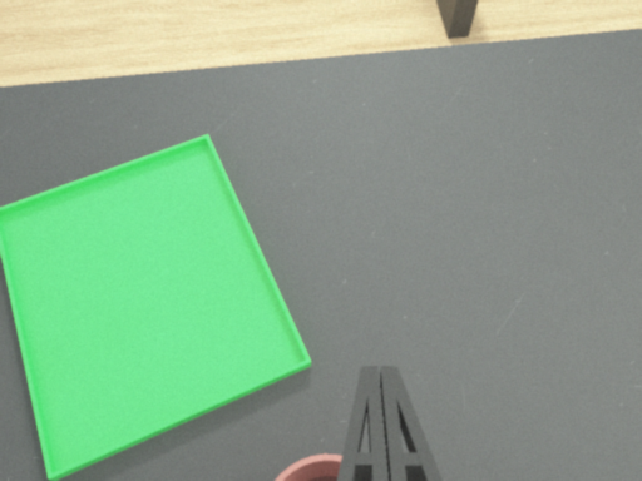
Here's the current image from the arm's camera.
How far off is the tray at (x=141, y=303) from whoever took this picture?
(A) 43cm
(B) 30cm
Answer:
(A)
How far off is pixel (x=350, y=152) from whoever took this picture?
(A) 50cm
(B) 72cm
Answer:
(A)
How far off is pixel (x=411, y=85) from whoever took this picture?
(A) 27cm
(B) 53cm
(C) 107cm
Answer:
(B)
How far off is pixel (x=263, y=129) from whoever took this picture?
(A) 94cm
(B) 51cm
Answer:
(B)
